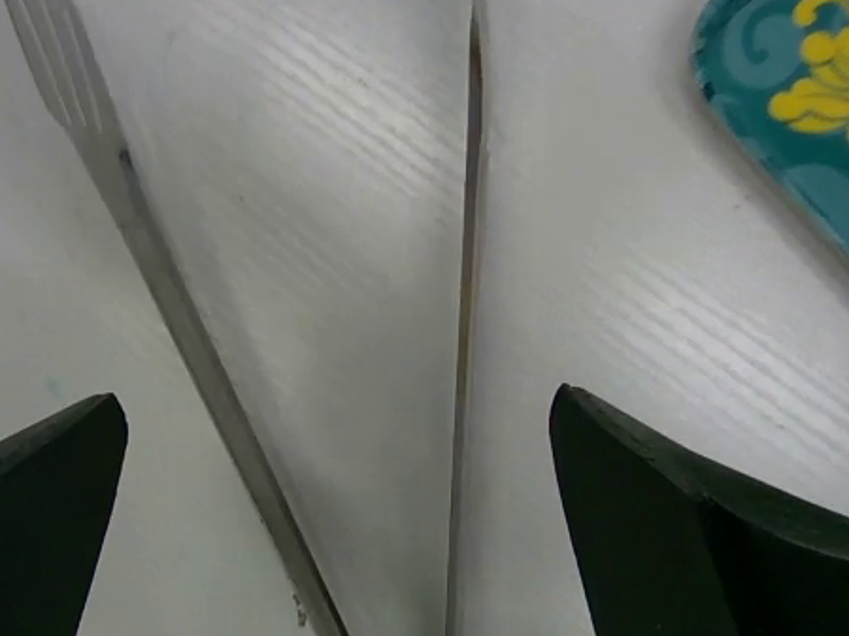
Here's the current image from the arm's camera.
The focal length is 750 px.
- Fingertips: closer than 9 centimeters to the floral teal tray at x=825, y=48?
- no
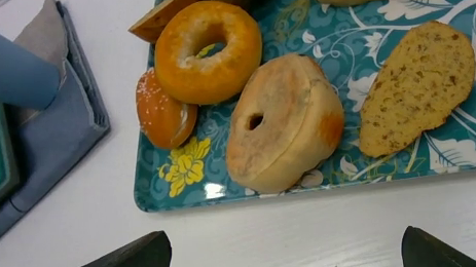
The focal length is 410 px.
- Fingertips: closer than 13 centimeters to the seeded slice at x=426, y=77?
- no
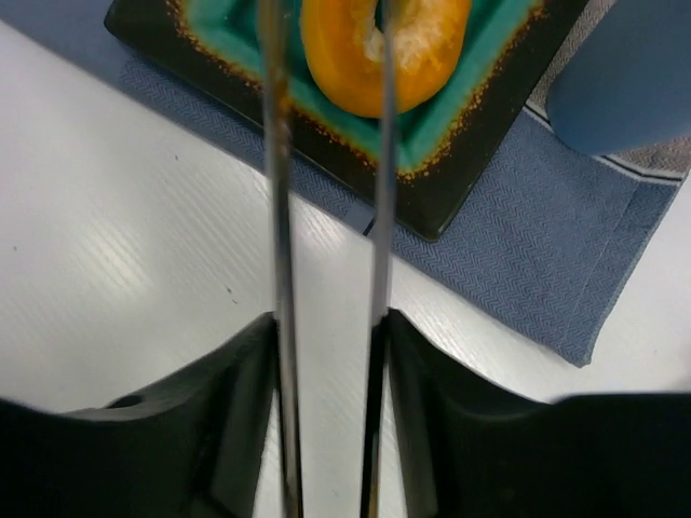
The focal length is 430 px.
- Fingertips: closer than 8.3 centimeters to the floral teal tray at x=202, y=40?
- no
